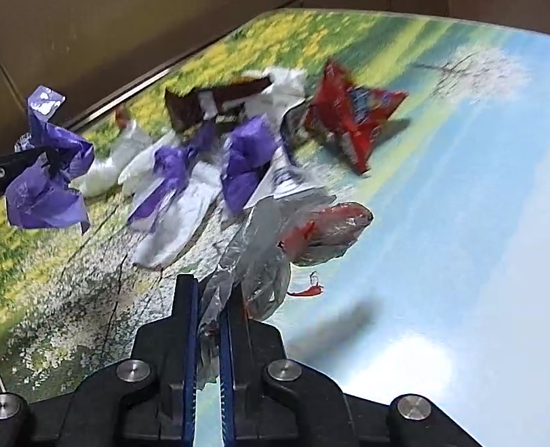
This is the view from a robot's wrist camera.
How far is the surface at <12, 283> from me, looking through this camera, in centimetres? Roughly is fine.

32 cm

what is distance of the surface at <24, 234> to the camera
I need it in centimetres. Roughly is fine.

37 cm

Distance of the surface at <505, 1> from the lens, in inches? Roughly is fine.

37 in

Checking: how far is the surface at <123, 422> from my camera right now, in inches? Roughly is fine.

3 in

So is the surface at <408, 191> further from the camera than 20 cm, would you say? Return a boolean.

true

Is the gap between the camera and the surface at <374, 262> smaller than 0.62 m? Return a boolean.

true

